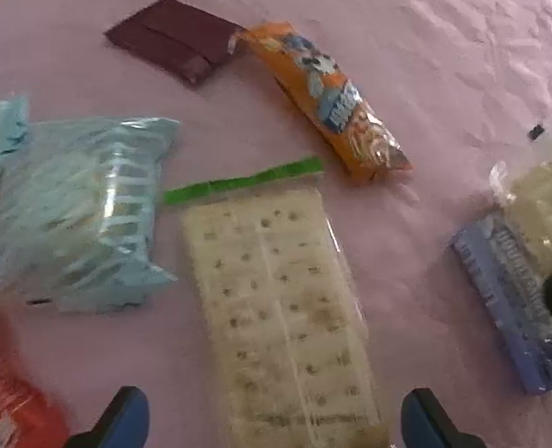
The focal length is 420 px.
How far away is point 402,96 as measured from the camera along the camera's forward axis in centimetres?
21.5

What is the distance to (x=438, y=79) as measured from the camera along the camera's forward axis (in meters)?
0.225

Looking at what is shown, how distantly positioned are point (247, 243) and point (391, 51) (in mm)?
155

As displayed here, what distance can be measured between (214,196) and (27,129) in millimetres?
88

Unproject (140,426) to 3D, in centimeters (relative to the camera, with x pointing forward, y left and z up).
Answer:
(9.5, 3.5, -5.1)

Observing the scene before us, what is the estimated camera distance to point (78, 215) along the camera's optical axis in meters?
0.136

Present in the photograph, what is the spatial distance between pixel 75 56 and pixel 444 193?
0.218 meters

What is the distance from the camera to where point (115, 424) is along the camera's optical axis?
84mm

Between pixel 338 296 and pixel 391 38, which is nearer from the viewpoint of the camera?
pixel 338 296

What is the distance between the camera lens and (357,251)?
17.1cm

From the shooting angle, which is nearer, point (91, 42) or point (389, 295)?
point (389, 295)

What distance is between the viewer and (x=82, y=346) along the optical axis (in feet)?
0.474

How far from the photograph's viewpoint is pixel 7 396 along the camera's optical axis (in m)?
0.129

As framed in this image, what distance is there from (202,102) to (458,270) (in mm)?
144

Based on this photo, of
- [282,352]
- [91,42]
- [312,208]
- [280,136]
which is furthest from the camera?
[91,42]

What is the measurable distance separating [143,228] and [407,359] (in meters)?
0.113

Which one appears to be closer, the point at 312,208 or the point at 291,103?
the point at 312,208

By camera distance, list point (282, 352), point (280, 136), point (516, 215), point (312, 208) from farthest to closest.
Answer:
1. point (280, 136)
2. point (312, 208)
3. point (282, 352)
4. point (516, 215)

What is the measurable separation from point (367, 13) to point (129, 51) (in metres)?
0.151

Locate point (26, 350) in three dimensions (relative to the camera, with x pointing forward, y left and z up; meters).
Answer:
(0.141, 0.100, -0.048)

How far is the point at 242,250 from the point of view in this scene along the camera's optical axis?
0.539 ft

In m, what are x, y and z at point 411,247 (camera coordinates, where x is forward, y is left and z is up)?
(0.174, -0.058, -0.009)

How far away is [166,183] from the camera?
17.9 cm
